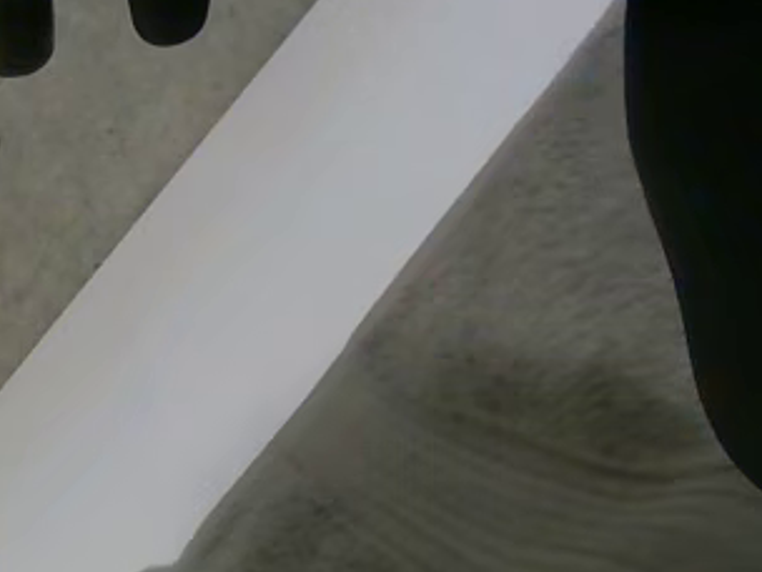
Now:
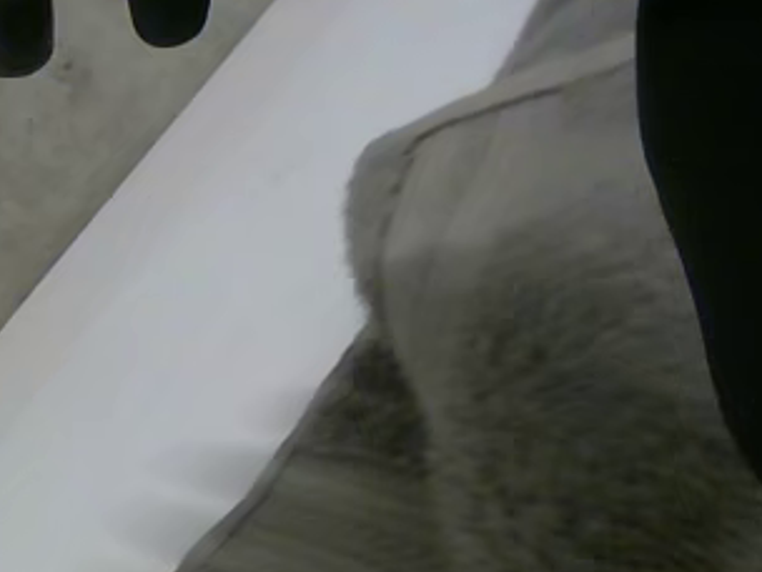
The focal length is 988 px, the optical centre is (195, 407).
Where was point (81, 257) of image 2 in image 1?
out of view
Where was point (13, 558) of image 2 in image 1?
[463, 71]
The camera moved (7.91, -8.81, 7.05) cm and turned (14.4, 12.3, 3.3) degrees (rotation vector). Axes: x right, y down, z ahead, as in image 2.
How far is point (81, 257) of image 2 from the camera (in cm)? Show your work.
In image 1: out of view, so can't triangulate
Depth by eye: about 60.3 cm
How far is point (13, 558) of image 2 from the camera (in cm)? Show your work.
In image 1: (463, 71)
Lens distortion: small
Without the rotation = (463, 71) rotated by (-14.4, -12.3, -3.3) degrees = (225, 330)
Parallax in y = 330 - 558 = -228 px
Pixels from centre = 330 - 407 = -77 px
Depth = (focal length * move down - pixels from centre * move ahead) / parallax = (988 * (-8.81) - (-77) * 7.05) / (-228) = (-8704.28 - (-542.85)) / (-228) = -8161.43 / (-228) = 35.8 cm
